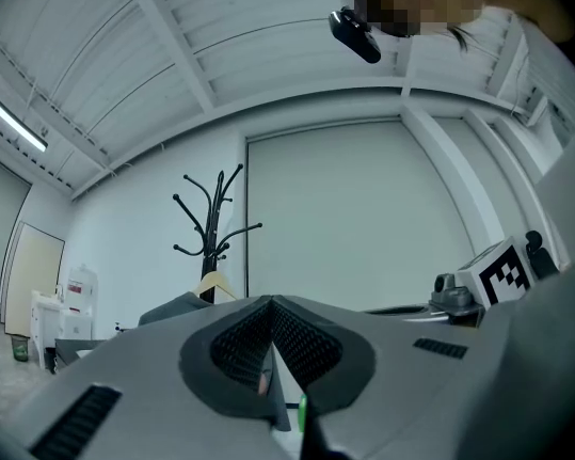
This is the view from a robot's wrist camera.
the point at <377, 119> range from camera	129 centimetres
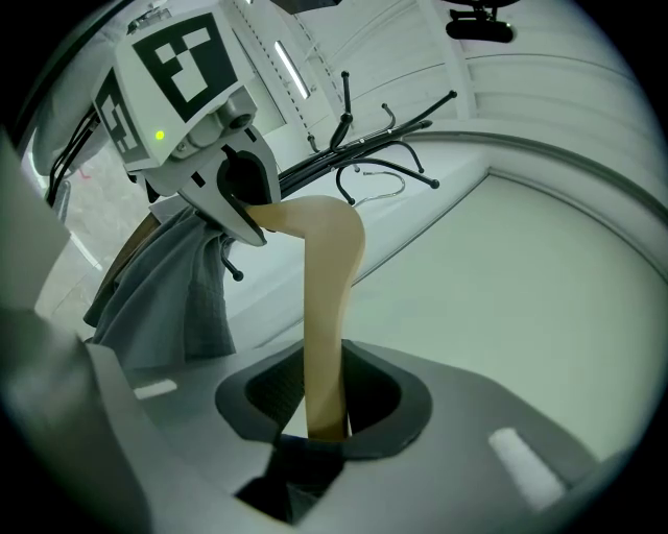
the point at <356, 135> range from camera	202 centimetres
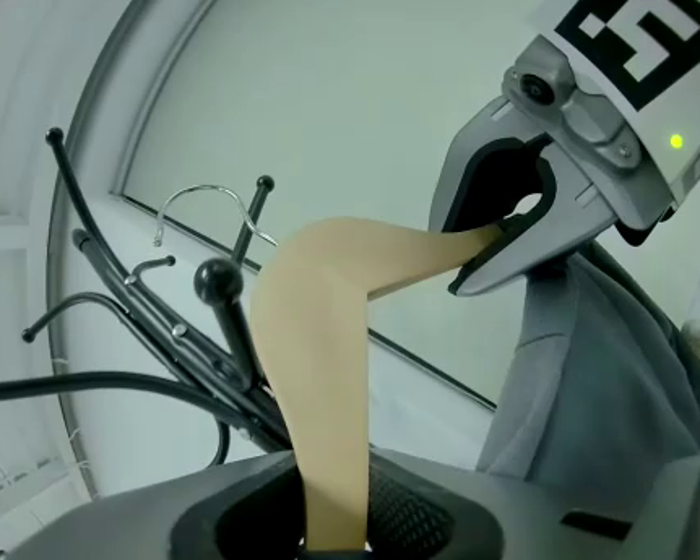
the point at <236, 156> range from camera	71 centimetres
